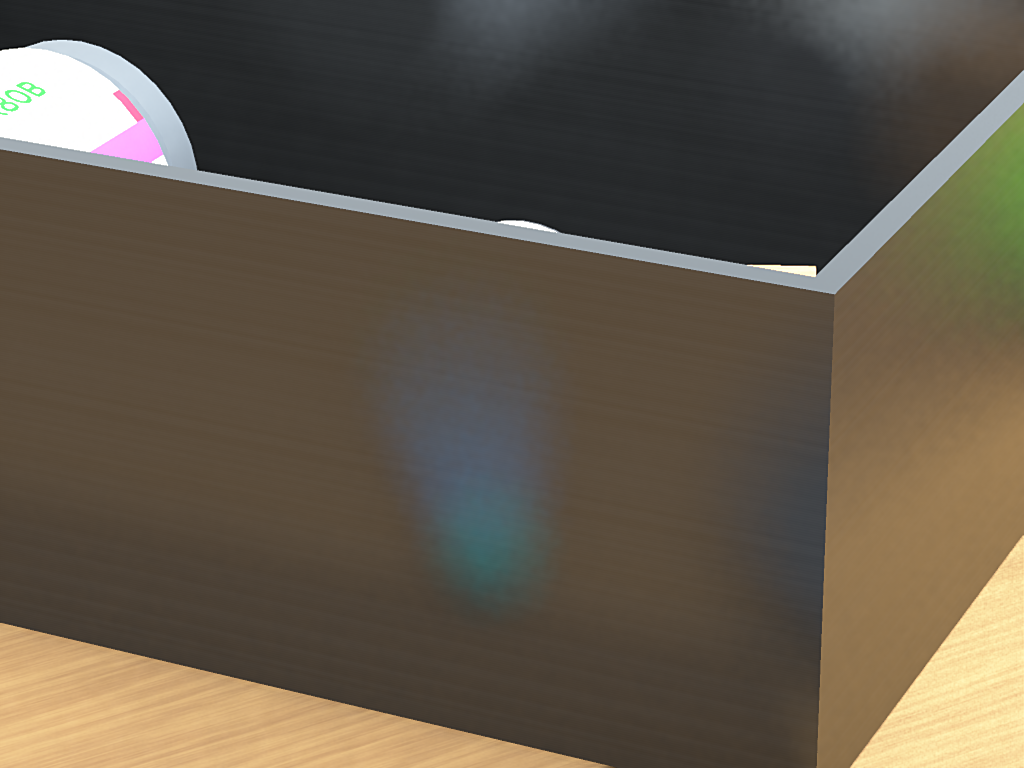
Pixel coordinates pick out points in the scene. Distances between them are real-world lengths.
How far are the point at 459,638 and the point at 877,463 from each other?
10.0cm

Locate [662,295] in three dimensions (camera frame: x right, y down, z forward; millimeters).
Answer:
(31, -18, 719)

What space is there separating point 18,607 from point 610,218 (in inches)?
10.10

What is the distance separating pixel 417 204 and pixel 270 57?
6.2 centimetres

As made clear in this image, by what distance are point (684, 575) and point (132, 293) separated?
13.8 centimetres

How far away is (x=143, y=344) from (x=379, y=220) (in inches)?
2.80

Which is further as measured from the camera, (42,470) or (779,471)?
(42,470)

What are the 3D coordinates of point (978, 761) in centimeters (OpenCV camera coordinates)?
(10.2, 8.3, 77.3)

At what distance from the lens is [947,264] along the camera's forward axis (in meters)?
0.770

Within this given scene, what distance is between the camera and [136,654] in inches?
32.14

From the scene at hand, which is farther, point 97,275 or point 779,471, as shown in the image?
point 97,275

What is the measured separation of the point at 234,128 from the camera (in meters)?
1.059

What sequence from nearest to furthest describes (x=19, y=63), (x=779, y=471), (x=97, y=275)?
1. (x=779, y=471)
2. (x=97, y=275)
3. (x=19, y=63)

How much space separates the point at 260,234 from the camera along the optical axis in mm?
756

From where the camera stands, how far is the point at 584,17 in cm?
99.3

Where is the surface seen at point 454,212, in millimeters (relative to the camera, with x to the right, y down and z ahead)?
(-17, -50, 1036)

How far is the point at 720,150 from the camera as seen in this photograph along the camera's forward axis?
39.00 inches

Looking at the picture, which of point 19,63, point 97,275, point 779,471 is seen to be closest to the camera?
point 779,471

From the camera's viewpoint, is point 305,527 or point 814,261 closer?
point 305,527

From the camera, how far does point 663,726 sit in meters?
0.760

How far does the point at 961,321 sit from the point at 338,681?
16.1 centimetres

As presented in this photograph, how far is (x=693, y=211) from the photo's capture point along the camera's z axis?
1.002 m

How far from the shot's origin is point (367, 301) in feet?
2.464
